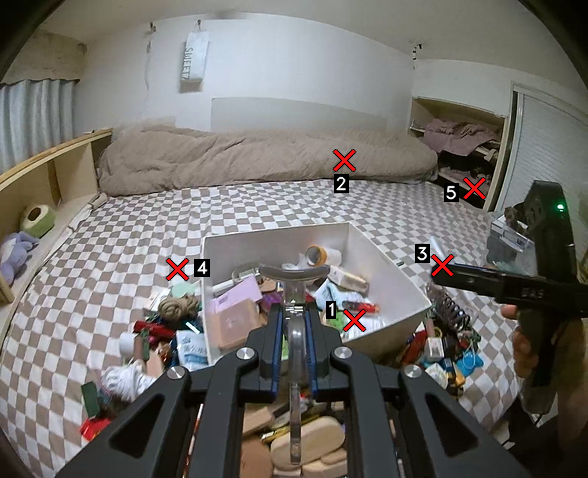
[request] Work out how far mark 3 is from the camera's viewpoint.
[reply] 15.7 centimetres.
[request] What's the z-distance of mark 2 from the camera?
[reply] 103.7 centimetres.
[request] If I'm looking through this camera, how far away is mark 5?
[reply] 102.6 centimetres.
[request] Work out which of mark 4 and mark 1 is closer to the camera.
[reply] Mark 1.
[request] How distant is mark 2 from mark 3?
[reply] 100.6 centimetres.
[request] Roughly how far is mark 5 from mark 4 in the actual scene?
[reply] 158.0 centimetres.
